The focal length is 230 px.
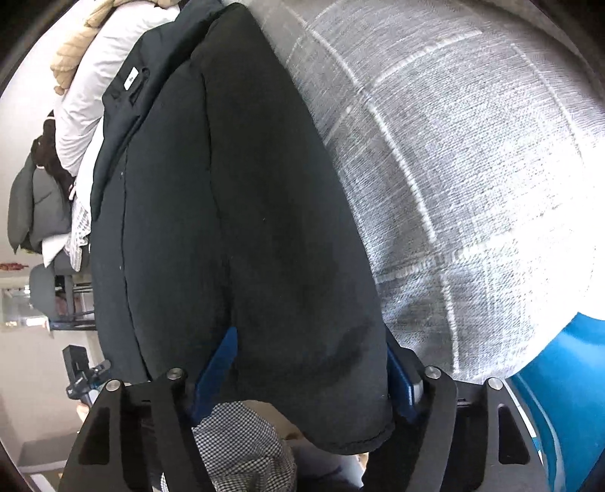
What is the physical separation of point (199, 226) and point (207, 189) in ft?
0.076

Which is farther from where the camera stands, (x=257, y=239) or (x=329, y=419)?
(x=257, y=239)

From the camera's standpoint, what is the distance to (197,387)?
67mm

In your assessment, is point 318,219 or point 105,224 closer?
point 318,219

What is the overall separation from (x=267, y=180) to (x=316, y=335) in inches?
2.79

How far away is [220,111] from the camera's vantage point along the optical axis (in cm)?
11.6

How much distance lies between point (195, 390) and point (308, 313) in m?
0.052

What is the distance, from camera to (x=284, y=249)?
0.318 ft

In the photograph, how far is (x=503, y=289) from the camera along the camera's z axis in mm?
68

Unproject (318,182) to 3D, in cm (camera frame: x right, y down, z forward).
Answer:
(0.6, -3.2, 8.9)

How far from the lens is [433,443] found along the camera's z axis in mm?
40

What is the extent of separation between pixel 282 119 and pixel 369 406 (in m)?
0.131

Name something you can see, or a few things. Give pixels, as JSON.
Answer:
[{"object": "grey cover", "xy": [472, 189]}]

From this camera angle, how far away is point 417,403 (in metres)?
0.063

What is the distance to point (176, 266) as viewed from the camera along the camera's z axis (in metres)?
0.131

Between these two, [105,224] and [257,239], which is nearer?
[257,239]

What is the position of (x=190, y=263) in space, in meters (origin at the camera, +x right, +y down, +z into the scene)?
(-0.068, 0.001, 0.128)

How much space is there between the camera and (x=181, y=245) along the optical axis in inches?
5.15
